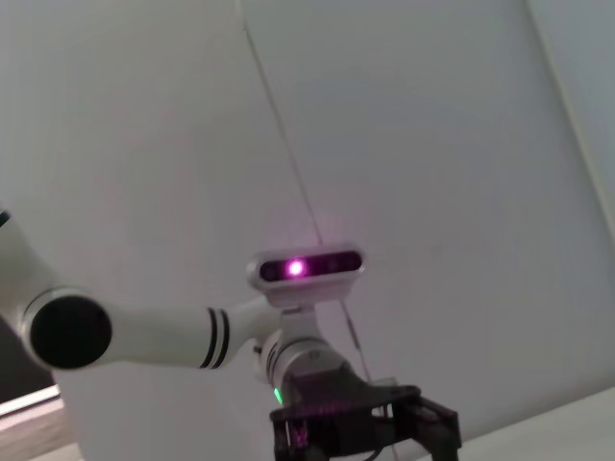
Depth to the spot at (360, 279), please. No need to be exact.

83 centimeters.

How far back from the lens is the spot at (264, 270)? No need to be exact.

51 centimeters.

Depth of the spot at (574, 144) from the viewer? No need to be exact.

86 centimeters.

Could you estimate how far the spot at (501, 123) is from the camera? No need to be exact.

85 centimeters.

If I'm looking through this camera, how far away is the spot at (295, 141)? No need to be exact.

83 centimeters.

